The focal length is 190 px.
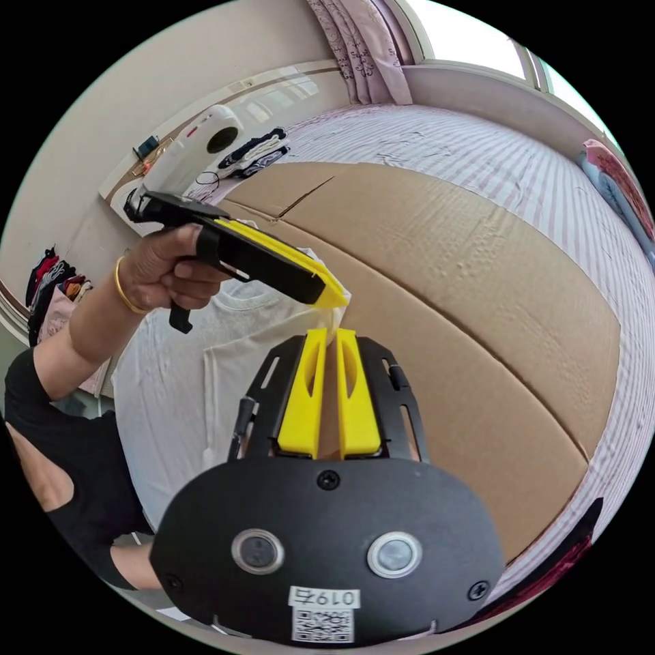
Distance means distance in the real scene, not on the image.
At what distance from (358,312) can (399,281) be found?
0.07 m

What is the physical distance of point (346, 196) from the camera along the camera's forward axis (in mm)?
357

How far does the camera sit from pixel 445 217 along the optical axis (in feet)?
0.85

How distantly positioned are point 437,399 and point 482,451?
0.269 feet

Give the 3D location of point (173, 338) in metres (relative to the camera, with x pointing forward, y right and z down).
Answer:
(0.351, -0.349, 0.015)

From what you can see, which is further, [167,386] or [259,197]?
[259,197]

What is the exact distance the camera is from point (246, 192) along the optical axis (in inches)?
22.76

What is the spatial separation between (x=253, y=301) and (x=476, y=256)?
356 mm

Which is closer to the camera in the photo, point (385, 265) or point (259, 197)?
point (385, 265)

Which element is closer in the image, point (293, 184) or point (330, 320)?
point (330, 320)

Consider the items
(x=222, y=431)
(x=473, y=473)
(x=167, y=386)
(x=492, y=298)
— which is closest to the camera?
(x=473, y=473)

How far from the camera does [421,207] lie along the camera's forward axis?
28.2 centimetres

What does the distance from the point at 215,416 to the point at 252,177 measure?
0.94 metres

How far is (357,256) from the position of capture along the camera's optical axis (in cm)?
28.0

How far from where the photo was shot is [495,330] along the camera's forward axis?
0.18 m

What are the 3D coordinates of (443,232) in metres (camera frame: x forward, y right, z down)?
(0.250, 0.183, -0.158)

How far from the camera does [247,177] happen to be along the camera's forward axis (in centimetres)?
74.0

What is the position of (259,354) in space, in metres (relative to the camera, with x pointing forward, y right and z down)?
(0.258, -0.096, 0.031)

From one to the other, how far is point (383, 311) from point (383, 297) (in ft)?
0.07

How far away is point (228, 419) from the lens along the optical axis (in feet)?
0.76

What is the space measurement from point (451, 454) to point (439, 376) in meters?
0.09

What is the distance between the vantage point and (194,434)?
0.798 ft

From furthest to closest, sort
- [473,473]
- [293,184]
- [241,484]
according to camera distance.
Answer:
[293,184] > [473,473] > [241,484]
